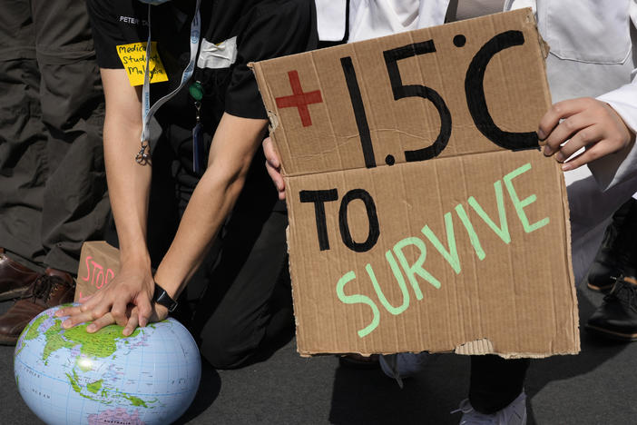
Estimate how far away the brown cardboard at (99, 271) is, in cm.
211.7
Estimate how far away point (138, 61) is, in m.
2.031
